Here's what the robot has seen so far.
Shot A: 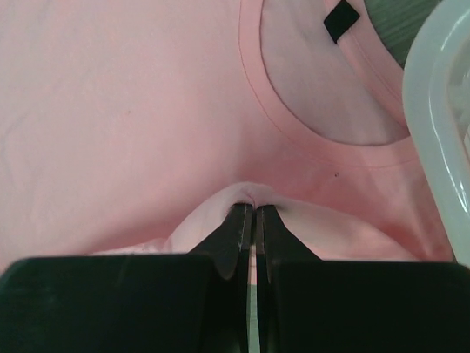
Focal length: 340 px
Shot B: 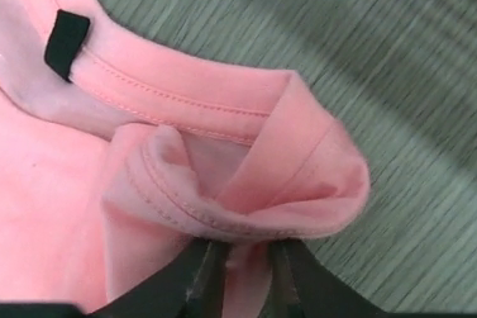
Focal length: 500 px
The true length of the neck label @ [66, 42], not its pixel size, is 20 millimeters.
